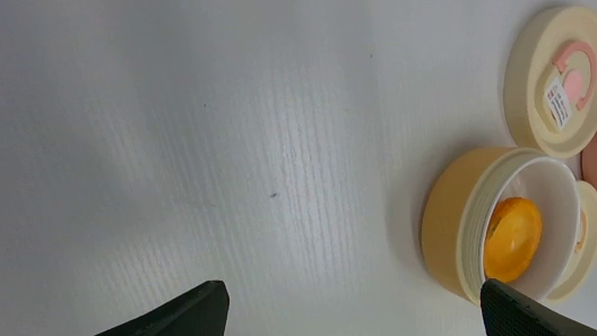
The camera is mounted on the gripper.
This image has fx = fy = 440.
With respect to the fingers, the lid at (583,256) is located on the right.
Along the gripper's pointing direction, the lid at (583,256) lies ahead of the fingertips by 18 cm.
